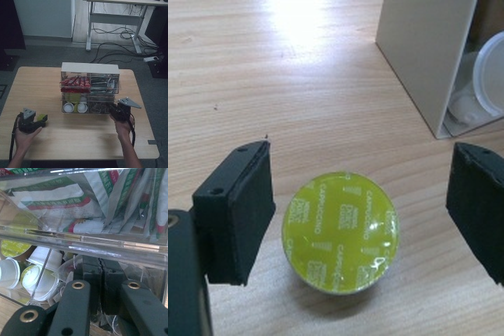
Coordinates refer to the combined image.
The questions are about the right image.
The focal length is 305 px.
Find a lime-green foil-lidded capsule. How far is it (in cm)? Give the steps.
Position in the image: (341, 232)
Edges: (305, 185), (376, 280)
Size in the image = sqrt((376 - 305)^2 + (280 - 185)^2) = 119 px
Physical size: about 5.3 cm
Distance = focal length * physical size / size in the image = 305 * 5.3 / 119 = 13.6 cm
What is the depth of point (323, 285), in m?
0.13
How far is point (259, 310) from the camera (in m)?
0.14
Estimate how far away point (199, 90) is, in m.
0.23
